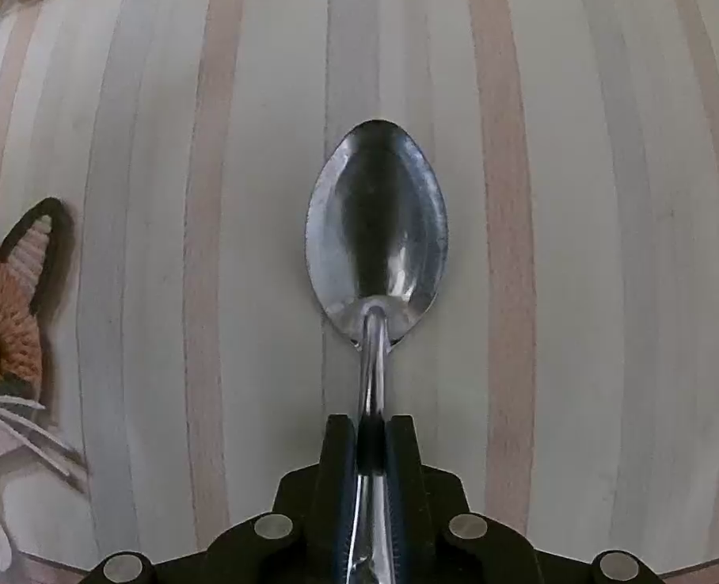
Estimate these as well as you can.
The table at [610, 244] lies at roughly 13 cm from the camera.
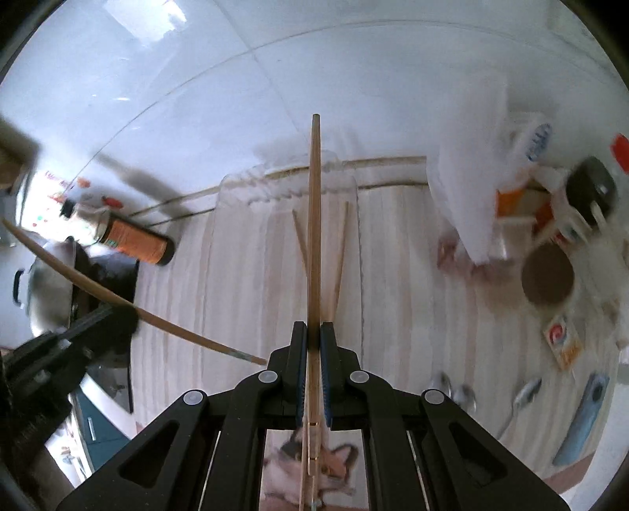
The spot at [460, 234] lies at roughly 21 cm from the camera.
